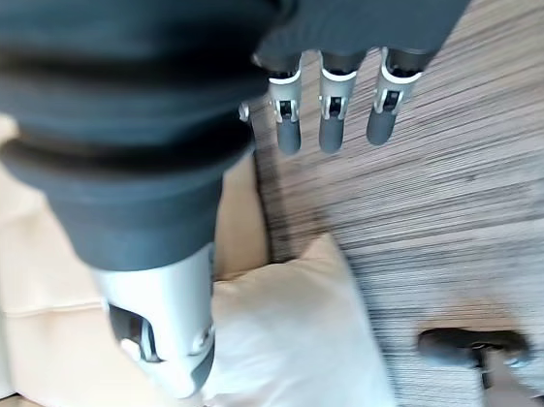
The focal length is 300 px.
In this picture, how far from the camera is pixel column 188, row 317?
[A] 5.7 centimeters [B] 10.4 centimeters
[B]
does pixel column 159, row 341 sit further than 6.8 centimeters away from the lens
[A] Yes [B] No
[A]
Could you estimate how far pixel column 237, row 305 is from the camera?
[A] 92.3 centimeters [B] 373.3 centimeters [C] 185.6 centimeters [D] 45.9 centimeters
[D]
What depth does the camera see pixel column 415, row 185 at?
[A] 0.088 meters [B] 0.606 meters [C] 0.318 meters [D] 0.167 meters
[B]
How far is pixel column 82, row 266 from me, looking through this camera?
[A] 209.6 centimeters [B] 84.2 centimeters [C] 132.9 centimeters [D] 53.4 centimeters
[D]
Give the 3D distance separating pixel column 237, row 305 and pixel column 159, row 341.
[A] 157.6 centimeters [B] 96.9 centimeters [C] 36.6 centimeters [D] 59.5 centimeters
[C]
